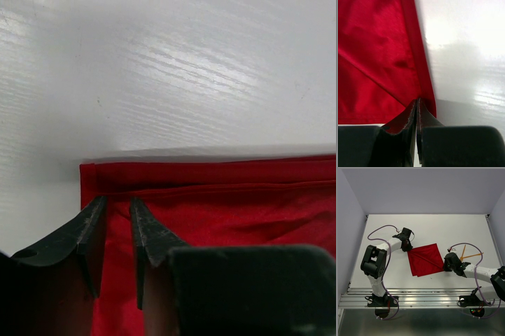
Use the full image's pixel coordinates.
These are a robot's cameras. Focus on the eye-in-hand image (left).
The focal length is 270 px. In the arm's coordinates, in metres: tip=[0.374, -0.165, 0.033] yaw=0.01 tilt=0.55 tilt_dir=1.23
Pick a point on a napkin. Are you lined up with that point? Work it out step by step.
Napkin: at (231, 203)
Spot straight below the gripper: (112, 187)
Error right in the image ~ 0.083 m
Error up in the image ~ -0.021 m
Image right, in the arm's axes = (cos(yaw), sin(yaw)) = (cos(0.01), sin(0.01)) = (1.000, 0.010)
Image up, in the arm's axes = (-sin(yaw), cos(yaw)) = (-0.010, 1.000)
Move = error right * image right + error up * image up = 0.083 * (1.000, 0.010) + (-0.021) * (-0.010, 1.000) = (0.083, -0.020) m
Goal = tip + move = (0.374, -0.165) + (0.083, -0.020) = (0.457, -0.185) m
Length of the move = sqrt(0.083**2 + (-0.020)**2) = 0.085 m
Lined up (within 0.02 m)? 0.085 >= 0.02, so no
